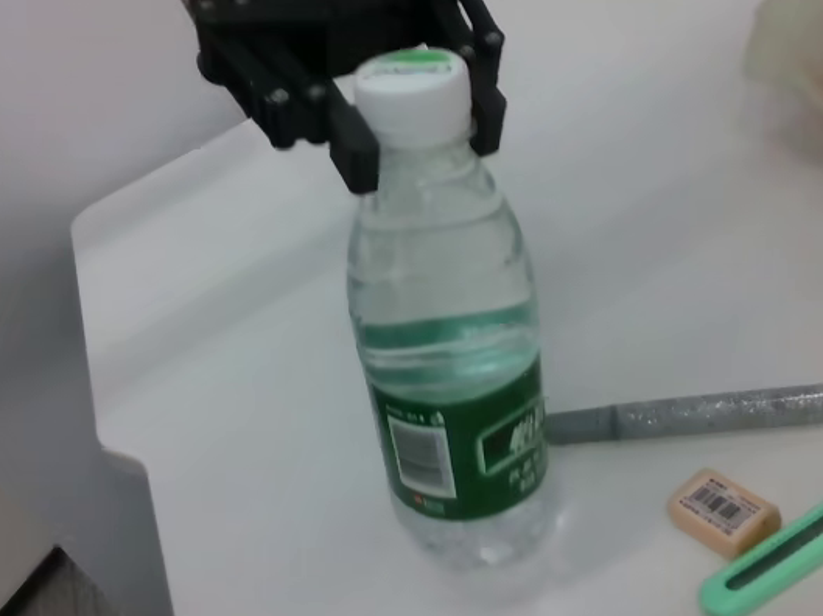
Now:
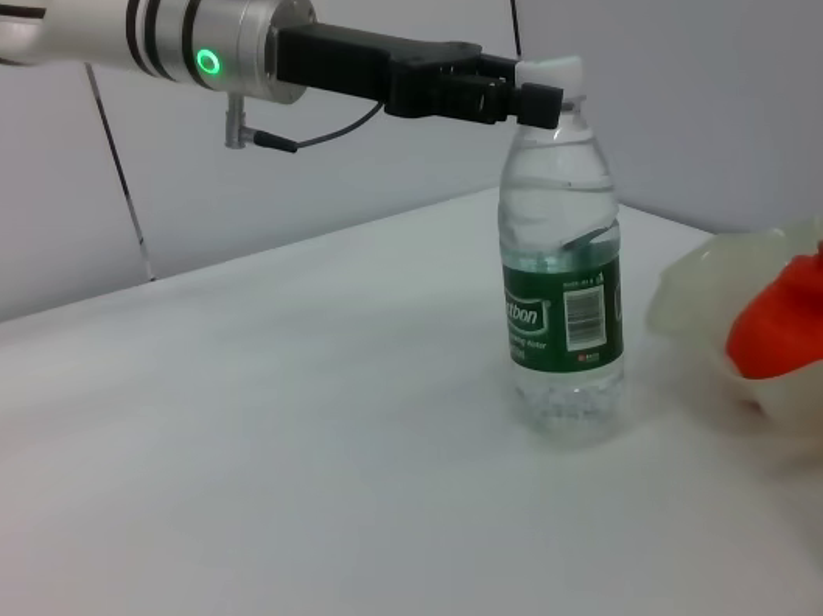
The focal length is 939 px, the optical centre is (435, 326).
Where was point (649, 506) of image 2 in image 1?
[763, 261]
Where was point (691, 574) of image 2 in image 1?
[810, 320]
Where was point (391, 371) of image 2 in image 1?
[490, 170]
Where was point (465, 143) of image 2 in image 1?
out of view
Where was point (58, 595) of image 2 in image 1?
[235, 427]
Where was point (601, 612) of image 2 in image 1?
[724, 369]
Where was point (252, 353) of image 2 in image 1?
hidden
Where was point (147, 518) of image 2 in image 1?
[294, 350]
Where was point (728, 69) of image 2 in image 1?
out of view
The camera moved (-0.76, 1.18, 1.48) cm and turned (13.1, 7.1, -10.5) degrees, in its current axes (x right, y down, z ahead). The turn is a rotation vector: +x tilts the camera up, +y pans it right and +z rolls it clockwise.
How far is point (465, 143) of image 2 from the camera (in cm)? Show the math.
Match in image 1: out of view, so can't triangulate
Depth by eye ≈ 96.8 cm
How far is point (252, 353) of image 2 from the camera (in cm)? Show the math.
Match in image 1: hidden, so can't triangulate
Depth by eye ≈ 67.8 cm
